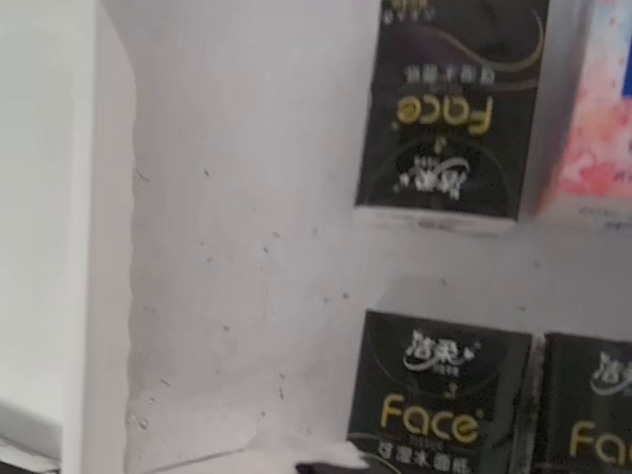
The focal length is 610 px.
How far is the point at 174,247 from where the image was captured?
0.716 feet

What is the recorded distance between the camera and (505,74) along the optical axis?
197mm

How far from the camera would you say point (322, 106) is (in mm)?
225

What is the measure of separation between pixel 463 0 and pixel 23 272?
0.559ft

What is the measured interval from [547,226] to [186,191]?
0.120 m

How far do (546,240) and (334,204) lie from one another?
68 millimetres

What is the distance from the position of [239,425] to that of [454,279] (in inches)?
3.35

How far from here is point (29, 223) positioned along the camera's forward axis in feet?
0.733

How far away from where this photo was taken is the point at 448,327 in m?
0.184

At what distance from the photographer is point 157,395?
0.682 feet

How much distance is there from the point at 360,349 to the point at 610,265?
0.082 meters

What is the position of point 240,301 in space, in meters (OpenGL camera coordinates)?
(-0.028, -0.022, -0.212)

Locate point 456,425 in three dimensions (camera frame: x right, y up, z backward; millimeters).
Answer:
(39, -51, -177)

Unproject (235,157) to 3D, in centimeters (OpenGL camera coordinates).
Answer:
(-3.0, 2.5, -22.3)

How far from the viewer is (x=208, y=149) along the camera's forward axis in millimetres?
225

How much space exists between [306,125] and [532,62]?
0.071 m

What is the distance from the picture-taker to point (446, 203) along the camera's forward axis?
19.2 cm

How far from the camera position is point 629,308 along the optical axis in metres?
0.204
